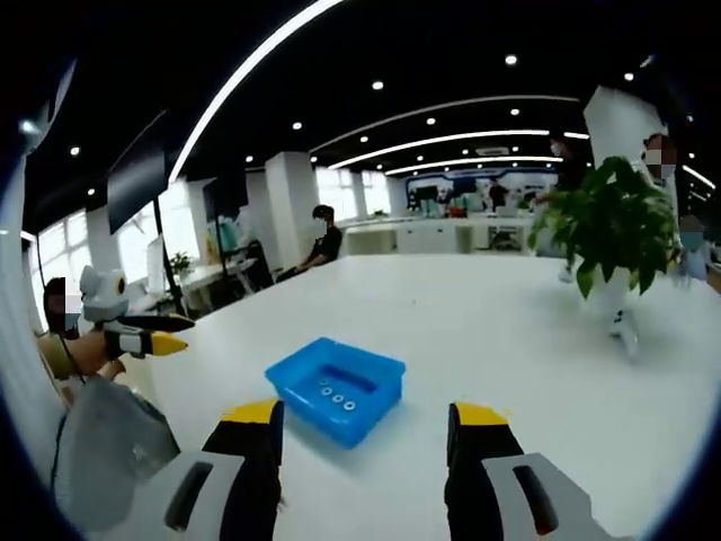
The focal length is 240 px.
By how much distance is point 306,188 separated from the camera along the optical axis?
4.015 metres

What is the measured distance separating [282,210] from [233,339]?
3.877 meters

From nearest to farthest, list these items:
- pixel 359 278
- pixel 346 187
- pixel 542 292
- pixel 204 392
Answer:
pixel 204 392, pixel 542 292, pixel 359 278, pixel 346 187

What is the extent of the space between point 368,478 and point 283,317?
1.713 ft

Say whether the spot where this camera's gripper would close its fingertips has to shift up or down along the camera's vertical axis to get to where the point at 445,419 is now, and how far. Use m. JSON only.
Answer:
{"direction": "down", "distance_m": 0.098}

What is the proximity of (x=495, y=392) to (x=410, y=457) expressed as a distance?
14.6 centimetres

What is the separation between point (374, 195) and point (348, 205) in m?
0.692

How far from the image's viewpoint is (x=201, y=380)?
0.373 m

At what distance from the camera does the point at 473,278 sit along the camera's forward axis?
700 mm

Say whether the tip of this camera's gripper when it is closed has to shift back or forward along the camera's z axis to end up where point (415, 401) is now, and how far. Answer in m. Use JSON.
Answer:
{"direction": "forward", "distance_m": 0.161}

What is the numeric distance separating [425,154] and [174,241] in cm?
567.1

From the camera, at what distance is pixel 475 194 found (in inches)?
177.43

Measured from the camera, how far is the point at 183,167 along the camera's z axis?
114.86 inches

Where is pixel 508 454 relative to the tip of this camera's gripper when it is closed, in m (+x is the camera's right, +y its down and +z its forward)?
(0.042, -0.008, -0.074)

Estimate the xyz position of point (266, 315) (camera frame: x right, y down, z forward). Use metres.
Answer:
(-0.295, 0.082, 0.677)

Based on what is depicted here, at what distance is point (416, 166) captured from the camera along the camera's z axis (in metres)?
5.195

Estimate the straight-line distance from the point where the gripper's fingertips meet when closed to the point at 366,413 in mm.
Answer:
133

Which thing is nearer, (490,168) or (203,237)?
(203,237)

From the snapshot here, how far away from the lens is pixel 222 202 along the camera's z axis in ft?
5.327

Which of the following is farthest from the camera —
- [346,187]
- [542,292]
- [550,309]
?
[346,187]

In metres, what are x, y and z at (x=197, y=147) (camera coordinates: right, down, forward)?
(-2.582, -2.192, 2.535)

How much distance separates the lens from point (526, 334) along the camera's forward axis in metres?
0.369

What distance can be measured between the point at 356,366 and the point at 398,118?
424.9 cm

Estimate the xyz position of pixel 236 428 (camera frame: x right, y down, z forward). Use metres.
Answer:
(-0.051, 0.056, 0.072)

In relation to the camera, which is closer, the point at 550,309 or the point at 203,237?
the point at 550,309

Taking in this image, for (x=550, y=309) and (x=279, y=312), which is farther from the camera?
(x=279, y=312)

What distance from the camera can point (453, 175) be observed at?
4875mm
